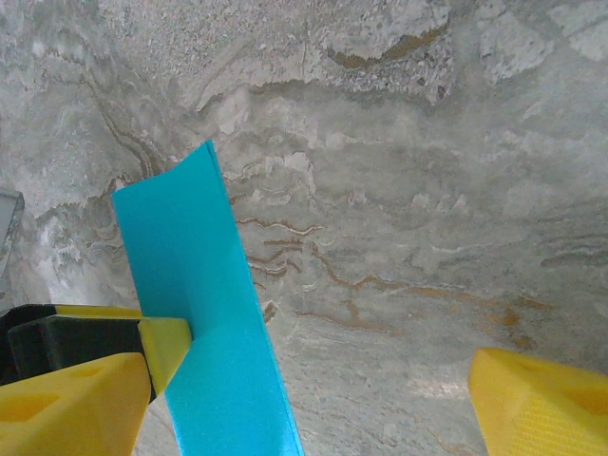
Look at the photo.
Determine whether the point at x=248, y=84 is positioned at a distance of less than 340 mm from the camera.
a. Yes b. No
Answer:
a. Yes
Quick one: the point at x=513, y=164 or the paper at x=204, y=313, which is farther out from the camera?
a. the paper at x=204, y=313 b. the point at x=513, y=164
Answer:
a. the paper at x=204, y=313
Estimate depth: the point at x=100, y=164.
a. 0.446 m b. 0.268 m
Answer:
b. 0.268 m
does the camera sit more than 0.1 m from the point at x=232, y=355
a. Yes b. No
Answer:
a. Yes
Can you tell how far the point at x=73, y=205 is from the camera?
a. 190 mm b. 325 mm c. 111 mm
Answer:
b. 325 mm
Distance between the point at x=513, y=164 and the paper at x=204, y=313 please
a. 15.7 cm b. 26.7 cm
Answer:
a. 15.7 cm
